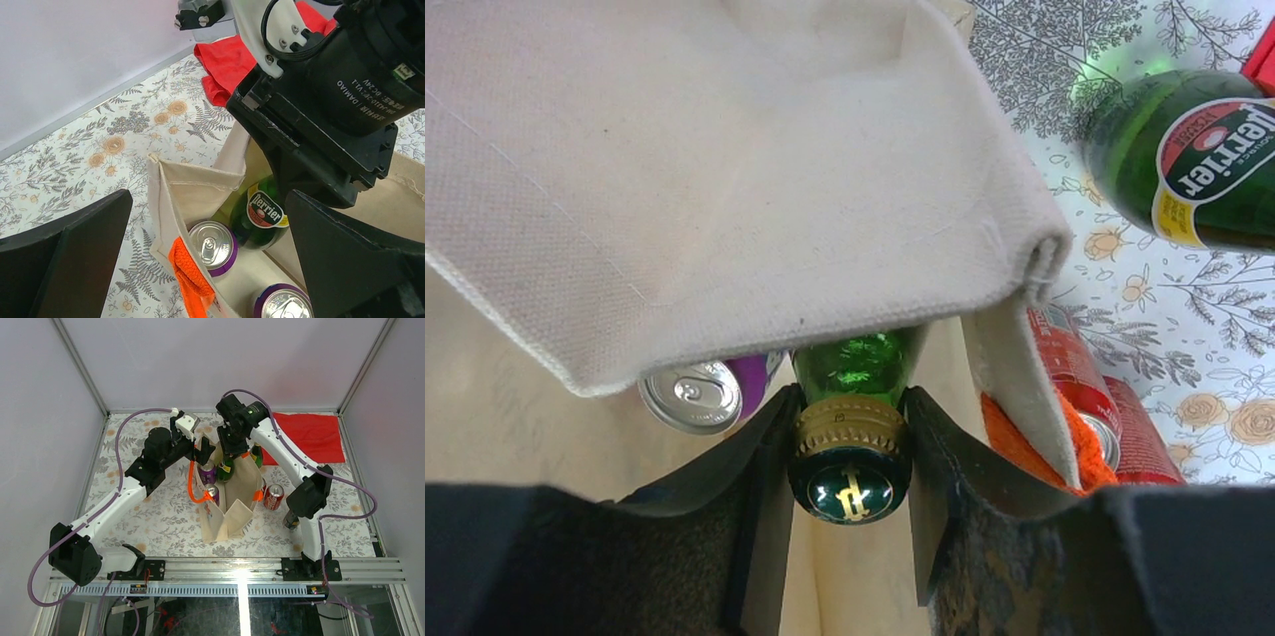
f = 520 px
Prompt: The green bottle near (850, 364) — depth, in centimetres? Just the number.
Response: 13.4

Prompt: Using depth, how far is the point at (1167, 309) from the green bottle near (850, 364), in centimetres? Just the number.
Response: 27.4

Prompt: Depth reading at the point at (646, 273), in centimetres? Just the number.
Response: 10.1

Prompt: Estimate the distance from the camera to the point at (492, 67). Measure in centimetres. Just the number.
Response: 9.4

